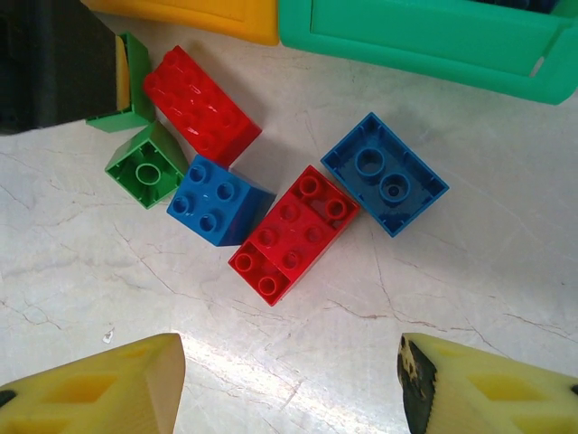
Find the depth of pixel [563, 183]. (in mm) Return JSON. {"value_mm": 157}
which of pixel [190, 366] and pixel [511, 208] does the camera see from farther away
Return JSON. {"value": "pixel [190, 366]"}
What's the distance to pixel [49, 34] from the camera position? (in mm) Return JSON. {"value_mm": 135}
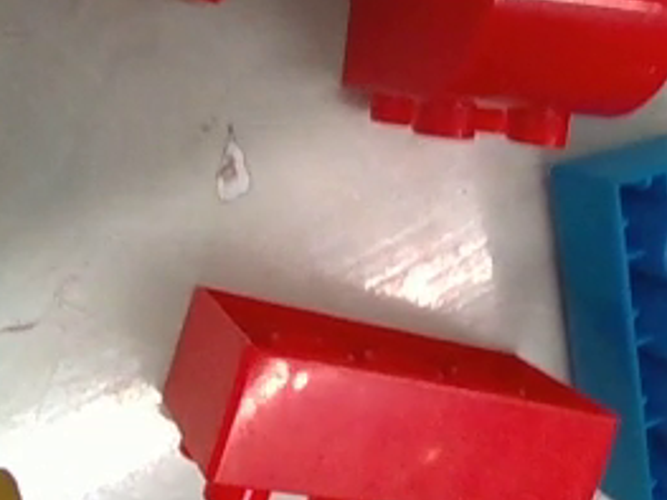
Find the depth of pixel [254, 135]. (in mm) Return JSON. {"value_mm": 159}
which of pixel [480, 336] and pixel [123, 72] does the camera see from farther away
Return JSON. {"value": "pixel [480, 336]"}
What's the distance to pixel [249, 189] from the camera position? (in mm) Return JSON. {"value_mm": 161}
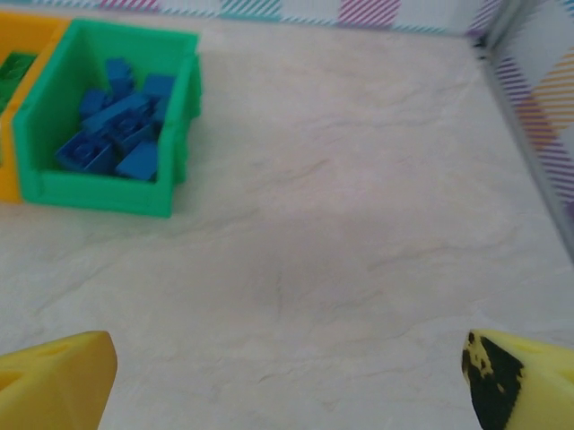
Find the depth of pixel [290, 144]. (in mm) Return JSON. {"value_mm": 389}
which of pixel [481, 320] and pixel [100, 77] does the camera see from farther away
Return JSON. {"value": "pixel [100, 77]"}
What's the distance to pixel [407, 215] from the camera position? (in mm) Return JSON. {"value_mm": 357}
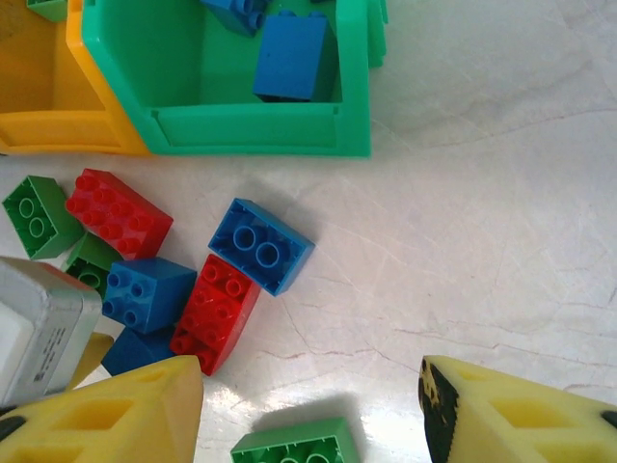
Find the depth of pixel [592, 45]. (in mm) Return JSON. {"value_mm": 173}
What's the distance to pixel [252, 340] from the camera position? (in mm) Return JSON. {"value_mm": 227}
